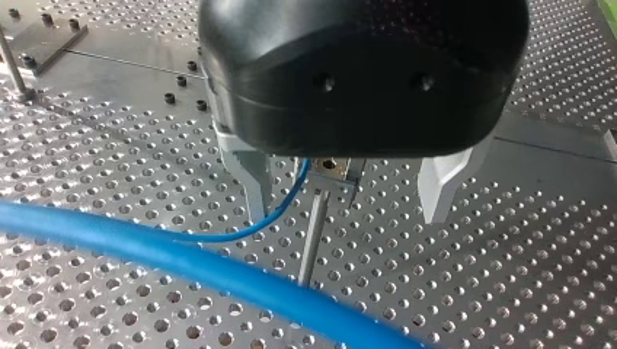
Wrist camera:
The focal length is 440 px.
est. distance the clip at (331,169) to the thin post at (313,233) - 0.052 m
the clip at (331,169) depth - 0.209 m
the thin post at (313,233) depth estimate - 0.246 m
pixel (351,236) camera range - 0.338 m
